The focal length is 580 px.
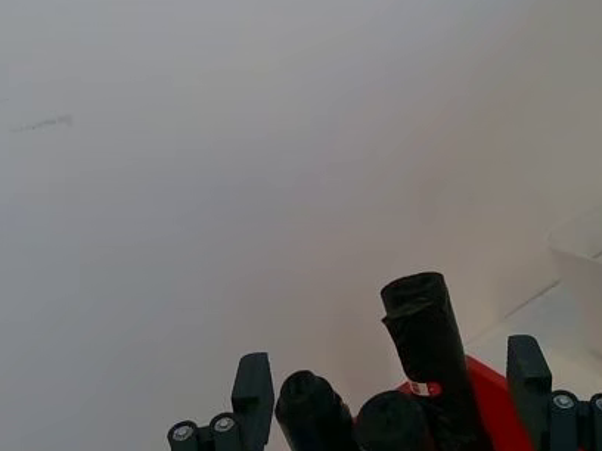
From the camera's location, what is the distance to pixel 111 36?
429 mm

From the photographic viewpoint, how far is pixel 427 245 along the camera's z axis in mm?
562

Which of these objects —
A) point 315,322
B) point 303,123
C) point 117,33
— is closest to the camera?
point 117,33

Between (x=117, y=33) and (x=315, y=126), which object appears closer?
(x=117, y=33)

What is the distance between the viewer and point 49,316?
0.450m

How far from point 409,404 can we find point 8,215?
30.4 cm

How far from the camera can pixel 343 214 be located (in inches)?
20.57

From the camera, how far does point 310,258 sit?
1.701ft

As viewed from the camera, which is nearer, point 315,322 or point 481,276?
point 315,322

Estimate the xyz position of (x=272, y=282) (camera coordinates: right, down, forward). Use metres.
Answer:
(-0.023, 0.048, 0.510)

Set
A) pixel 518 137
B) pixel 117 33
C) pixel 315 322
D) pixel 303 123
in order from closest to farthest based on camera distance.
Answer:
pixel 117 33 < pixel 303 123 < pixel 315 322 < pixel 518 137

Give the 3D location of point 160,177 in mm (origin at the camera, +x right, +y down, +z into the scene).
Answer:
(-107, -38, 460)

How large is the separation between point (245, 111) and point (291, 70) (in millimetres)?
53

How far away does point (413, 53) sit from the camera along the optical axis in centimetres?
51.9

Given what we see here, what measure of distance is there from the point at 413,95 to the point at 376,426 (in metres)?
0.330

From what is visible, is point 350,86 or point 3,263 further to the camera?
point 350,86

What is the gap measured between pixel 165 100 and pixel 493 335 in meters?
0.399

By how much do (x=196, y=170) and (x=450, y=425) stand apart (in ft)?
0.880

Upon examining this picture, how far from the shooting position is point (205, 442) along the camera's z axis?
16.0 cm

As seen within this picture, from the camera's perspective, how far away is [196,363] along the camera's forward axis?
0.498 m

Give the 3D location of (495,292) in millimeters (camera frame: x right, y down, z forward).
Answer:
(205, 71, 605)

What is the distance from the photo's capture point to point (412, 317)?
0.394 metres

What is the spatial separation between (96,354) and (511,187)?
1.358 ft
